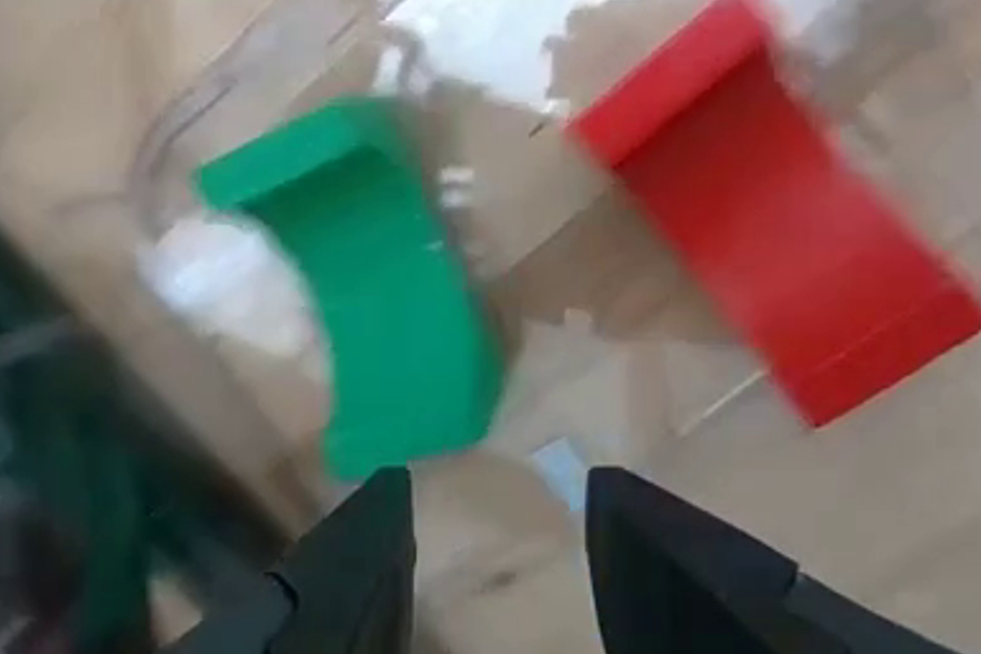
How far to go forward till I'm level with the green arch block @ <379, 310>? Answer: Approx. 4.9 cm.
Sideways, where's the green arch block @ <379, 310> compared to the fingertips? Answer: 1.6 cm to the left.
